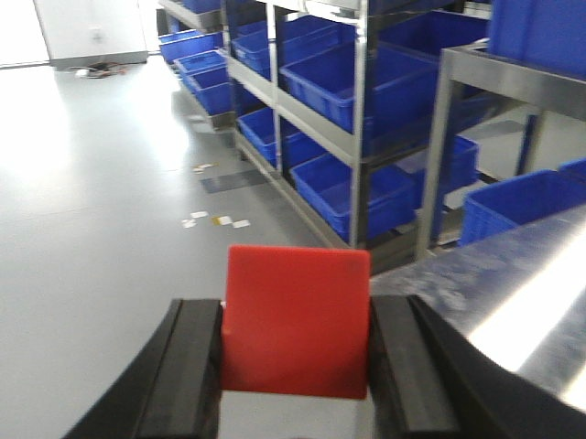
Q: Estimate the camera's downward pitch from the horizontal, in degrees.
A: 32
